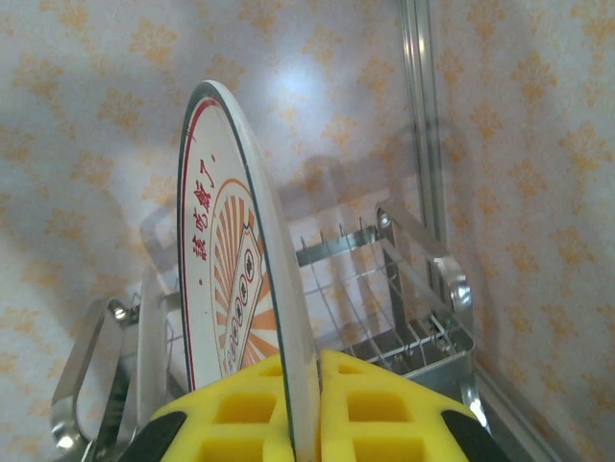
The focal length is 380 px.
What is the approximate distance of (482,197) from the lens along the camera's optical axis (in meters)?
0.556

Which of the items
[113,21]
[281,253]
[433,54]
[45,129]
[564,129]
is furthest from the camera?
[433,54]

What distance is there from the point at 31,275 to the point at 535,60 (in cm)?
71.4

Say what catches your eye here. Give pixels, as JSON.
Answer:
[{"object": "rack", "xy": [413, 289]}, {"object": "plate", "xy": [231, 279]}]

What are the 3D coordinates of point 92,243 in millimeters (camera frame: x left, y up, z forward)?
(328, -24, 560)

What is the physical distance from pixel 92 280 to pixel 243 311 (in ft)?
1.771

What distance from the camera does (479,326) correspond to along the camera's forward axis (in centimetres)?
70.9

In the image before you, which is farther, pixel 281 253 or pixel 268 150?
pixel 268 150

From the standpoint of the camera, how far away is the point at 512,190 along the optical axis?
0.488 meters

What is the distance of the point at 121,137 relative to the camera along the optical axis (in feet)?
1.656

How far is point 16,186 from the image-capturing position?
0.496 metres

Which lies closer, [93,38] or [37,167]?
[93,38]

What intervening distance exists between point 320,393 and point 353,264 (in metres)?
0.656

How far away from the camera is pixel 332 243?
0.538m

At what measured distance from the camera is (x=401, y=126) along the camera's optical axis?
613 mm

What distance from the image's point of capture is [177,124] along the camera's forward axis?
517mm

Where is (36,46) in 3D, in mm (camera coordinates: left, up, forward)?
(323, 212, 437)

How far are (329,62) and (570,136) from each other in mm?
319
